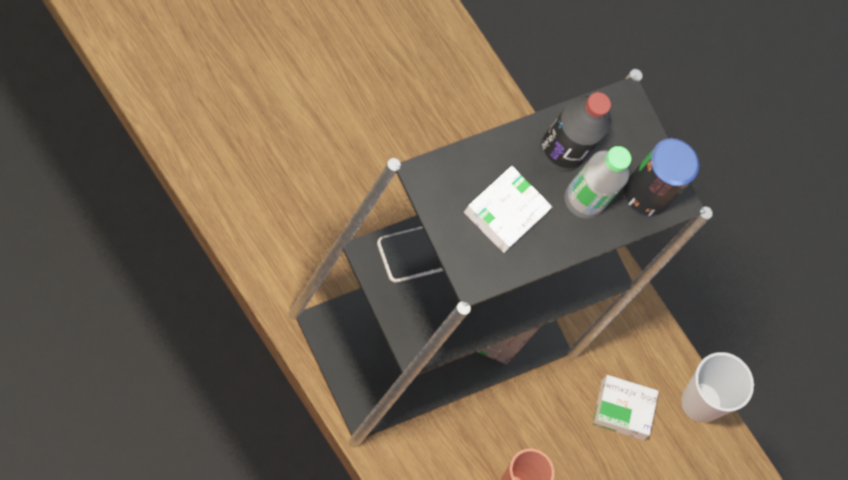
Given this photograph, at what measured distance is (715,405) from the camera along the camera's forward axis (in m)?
4.821

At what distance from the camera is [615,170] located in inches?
160.01

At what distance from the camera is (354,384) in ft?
15.346

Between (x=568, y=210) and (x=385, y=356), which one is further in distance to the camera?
(x=385, y=356)

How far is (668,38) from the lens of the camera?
18.951 feet

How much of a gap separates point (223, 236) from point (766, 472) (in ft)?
2.981

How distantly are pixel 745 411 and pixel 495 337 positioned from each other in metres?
1.229

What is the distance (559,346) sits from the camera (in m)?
4.785

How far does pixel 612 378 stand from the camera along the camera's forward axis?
4.765 meters

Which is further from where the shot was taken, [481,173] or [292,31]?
[292,31]

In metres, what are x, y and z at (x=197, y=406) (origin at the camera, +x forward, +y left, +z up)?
(5.293, 0.383, -0.281)

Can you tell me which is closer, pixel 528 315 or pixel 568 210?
pixel 568 210

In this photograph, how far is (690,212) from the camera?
4.232m

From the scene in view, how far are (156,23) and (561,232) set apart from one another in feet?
3.045

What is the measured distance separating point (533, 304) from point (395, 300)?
0.203 meters

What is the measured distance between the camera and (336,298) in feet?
15.480

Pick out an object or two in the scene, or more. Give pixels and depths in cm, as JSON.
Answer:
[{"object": "bottle", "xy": [576, 132], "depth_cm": 409.5}, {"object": "cup", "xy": [717, 388], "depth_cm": 482.1}]

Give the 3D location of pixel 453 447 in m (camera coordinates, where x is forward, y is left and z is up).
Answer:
(4.690, -0.044, -0.311)
